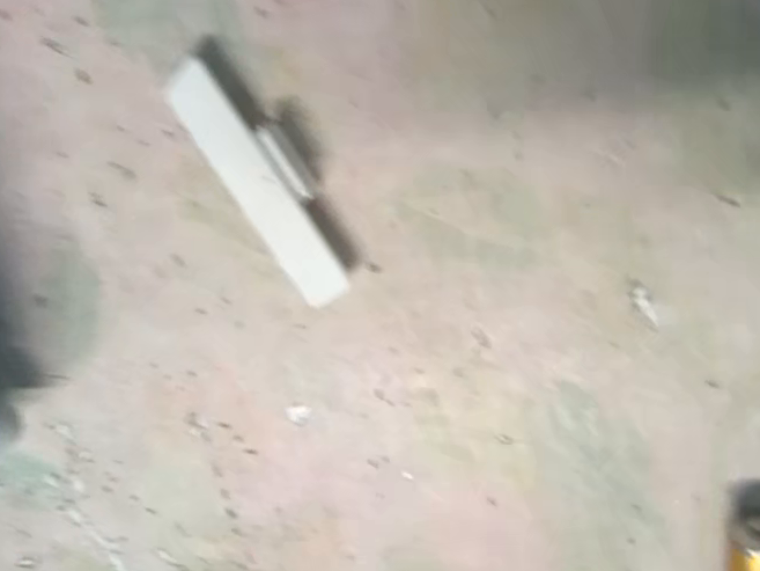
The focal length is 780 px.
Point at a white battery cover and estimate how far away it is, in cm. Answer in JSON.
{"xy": [260, 181], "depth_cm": 17.9}
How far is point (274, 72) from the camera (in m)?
0.172
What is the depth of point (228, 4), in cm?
17.1
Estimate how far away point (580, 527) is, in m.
0.185
